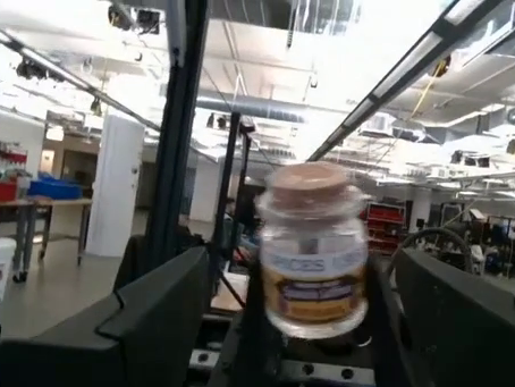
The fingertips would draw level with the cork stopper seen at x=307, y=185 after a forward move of 2.6 cm.
